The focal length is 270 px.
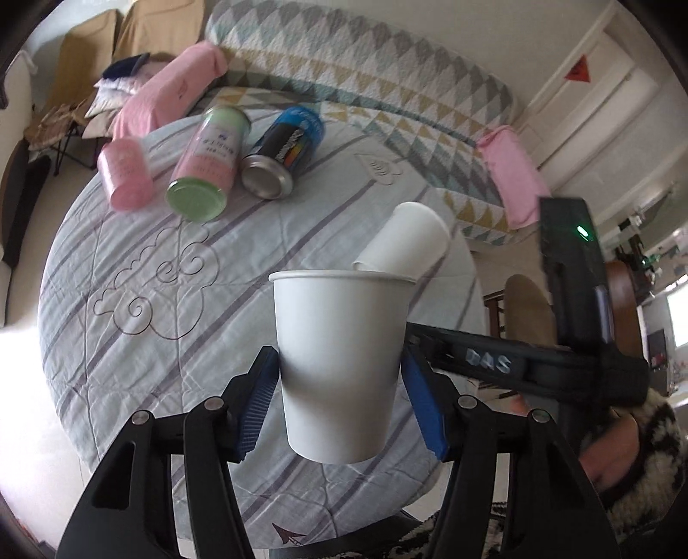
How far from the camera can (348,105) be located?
40.48 inches

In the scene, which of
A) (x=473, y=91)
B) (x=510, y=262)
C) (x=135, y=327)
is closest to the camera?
(x=135, y=327)

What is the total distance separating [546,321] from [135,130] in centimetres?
159.1

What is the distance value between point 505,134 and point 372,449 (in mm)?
1574

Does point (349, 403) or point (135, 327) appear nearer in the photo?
point (349, 403)

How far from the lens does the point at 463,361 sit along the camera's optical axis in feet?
0.346

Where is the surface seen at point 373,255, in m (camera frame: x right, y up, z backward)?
(0.033, 0.025, -0.237)

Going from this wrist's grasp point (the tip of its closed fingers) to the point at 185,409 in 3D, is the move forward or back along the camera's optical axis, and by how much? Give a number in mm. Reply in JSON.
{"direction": "forward", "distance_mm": 50}

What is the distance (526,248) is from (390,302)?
176.6 centimetres

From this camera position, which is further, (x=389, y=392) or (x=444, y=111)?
(x=444, y=111)

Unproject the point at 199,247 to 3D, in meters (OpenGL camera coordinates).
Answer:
(-0.139, 0.036, -0.239)

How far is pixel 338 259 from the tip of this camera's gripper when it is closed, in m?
0.159

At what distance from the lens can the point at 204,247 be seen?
24.1 centimetres

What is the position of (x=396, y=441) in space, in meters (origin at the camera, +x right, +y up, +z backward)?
(0.057, -0.153, -0.217)

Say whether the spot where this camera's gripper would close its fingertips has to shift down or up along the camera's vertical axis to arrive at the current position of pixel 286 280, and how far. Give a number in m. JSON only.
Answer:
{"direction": "up", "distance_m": 0.036}

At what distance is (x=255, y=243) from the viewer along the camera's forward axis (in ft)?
0.849

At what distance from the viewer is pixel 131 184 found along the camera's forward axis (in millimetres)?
199

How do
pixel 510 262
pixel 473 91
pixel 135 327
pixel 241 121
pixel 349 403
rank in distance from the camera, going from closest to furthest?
1. pixel 349 403
2. pixel 135 327
3. pixel 241 121
4. pixel 473 91
5. pixel 510 262

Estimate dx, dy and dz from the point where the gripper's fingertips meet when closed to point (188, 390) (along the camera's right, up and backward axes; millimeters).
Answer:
(-128, -58, -58)

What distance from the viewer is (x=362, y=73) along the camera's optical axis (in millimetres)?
917

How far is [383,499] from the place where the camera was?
0.191m

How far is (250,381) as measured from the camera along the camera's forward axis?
0.087 m

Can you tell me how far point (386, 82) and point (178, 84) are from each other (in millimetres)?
893

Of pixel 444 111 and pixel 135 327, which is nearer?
pixel 135 327

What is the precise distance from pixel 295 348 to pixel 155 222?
0.792 feet

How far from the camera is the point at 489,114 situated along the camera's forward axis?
104.5 cm

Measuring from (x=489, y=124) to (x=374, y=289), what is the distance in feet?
5.135
